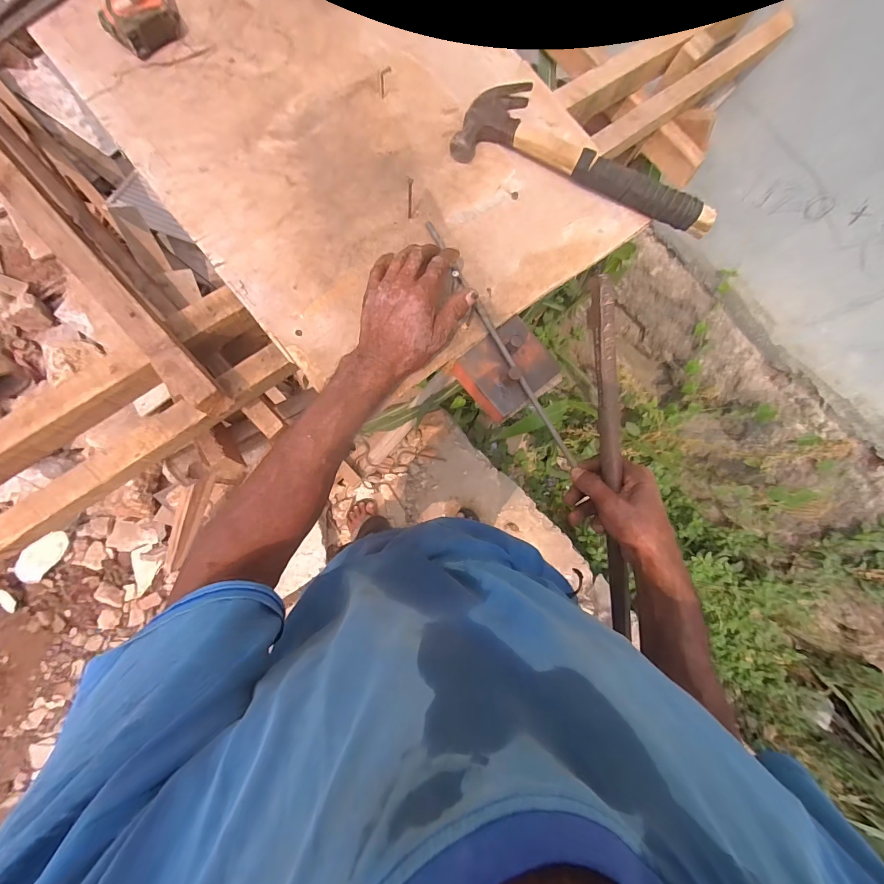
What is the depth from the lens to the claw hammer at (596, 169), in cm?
49.6
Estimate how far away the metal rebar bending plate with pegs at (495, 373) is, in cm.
47.3
